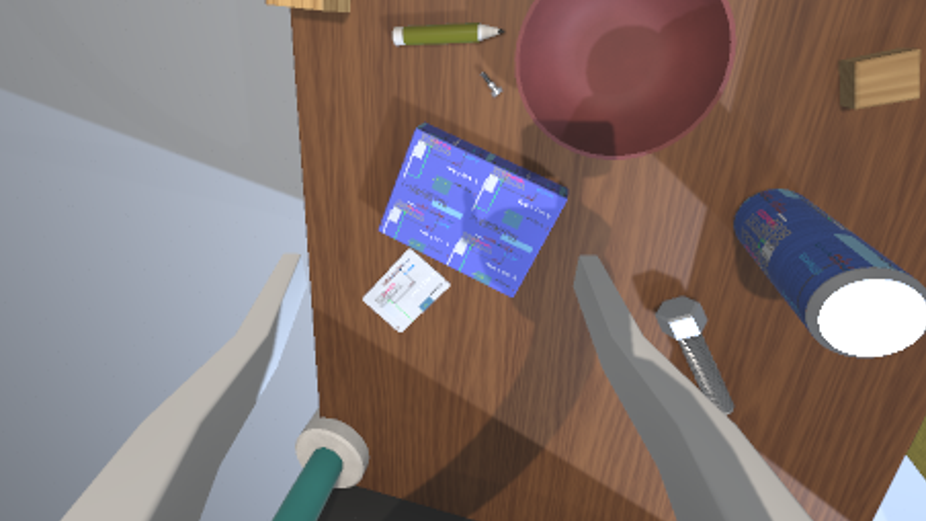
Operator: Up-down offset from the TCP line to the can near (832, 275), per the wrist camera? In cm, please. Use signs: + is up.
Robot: -8.6
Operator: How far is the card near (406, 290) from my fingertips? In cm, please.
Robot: 36.5
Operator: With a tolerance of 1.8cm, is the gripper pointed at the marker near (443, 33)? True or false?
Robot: true
